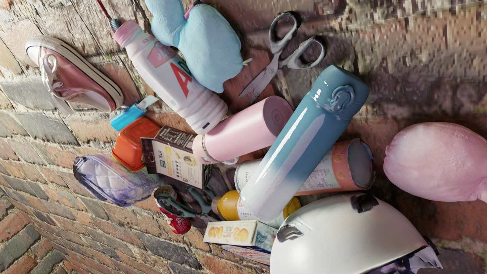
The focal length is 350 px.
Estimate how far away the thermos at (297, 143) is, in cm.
44.0
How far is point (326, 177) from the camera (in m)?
0.49
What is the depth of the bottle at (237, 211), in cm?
65.9
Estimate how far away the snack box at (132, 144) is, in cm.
71.6
